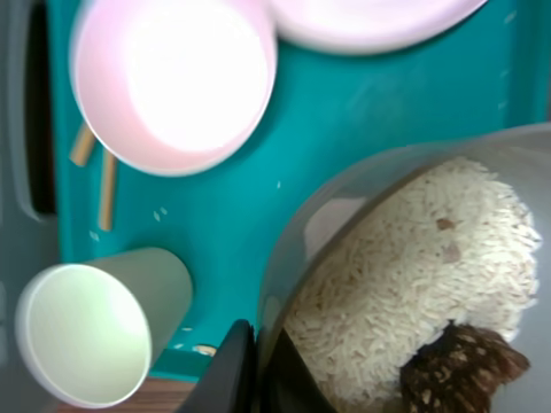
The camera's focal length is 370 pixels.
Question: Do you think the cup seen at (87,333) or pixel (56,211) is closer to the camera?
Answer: cup seen at (87,333)

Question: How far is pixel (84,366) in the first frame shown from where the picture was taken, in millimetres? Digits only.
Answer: 199

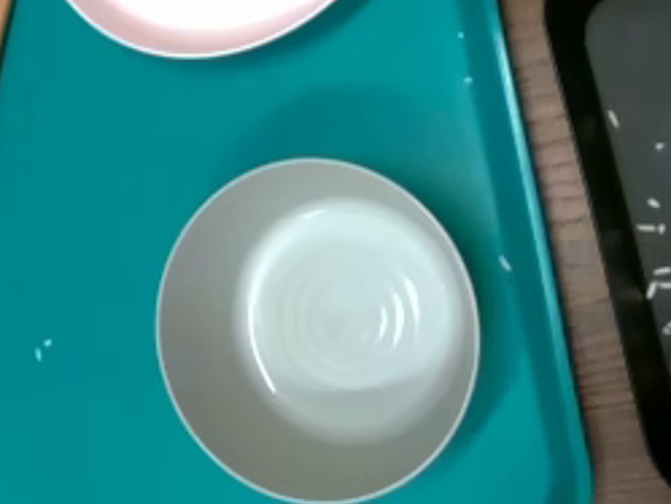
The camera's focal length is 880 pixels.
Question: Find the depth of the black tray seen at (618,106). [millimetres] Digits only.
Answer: 314

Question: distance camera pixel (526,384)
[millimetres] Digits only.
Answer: 327

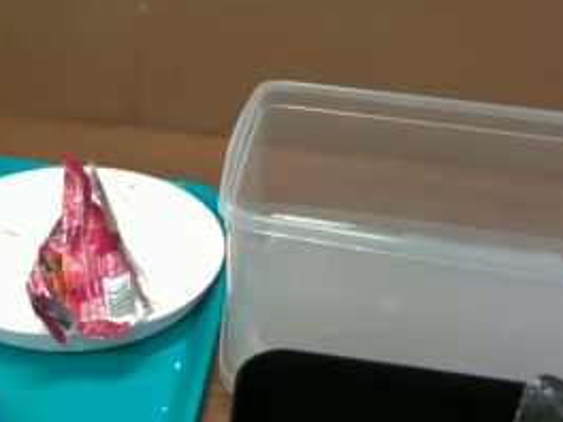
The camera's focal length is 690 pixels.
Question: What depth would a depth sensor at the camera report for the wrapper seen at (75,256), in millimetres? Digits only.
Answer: 374

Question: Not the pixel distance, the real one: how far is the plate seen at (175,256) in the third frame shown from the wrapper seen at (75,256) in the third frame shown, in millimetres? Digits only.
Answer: 75

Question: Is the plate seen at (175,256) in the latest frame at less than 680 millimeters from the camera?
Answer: Yep

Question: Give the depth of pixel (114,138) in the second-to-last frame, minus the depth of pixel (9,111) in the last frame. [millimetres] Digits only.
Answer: -246

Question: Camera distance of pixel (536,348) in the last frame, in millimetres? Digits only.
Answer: 315

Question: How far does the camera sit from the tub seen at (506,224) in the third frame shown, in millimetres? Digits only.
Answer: 501

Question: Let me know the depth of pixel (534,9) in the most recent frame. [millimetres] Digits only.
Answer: 560

